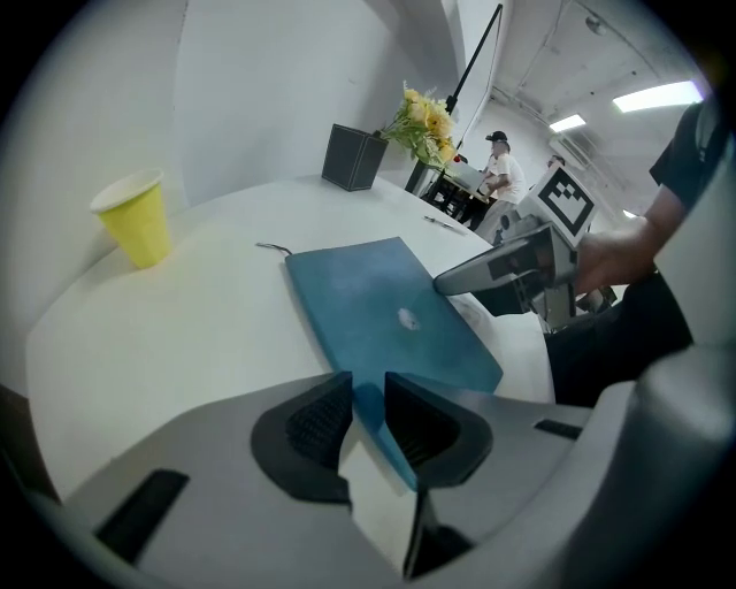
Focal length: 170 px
Between pixel column 408, row 448 and pixel column 236, row 334, how much farther out is the latter? Roughly is fine.
Answer: 38 mm
Between pixel column 472, row 341 and pixel column 482, row 153, how much farther out is the latter? Roughly is fine.
Answer: 3094 mm
Between pixel column 292, row 326 and pixel column 462, row 196, how much farther out is the latter? Roughly is fine.
Answer: 2284 mm
Find the distance between pixel column 408, row 448 and pixel column 445, row 186. Roughly is fine.
Answer: 3514 mm
Pixel column 445, row 186 is how far from the camera? Roughly is fine.
Answer: 2666 mm
How long would a straight line from pixel column 472, row 341 to pixel column 462, row 196 be? Roughly is fine.
Answer: 3122 mm
Using depth, how far is pixel column 236, row 334 from pixel column 292, row 326? Roughly is fine.
Answer: 44 mm
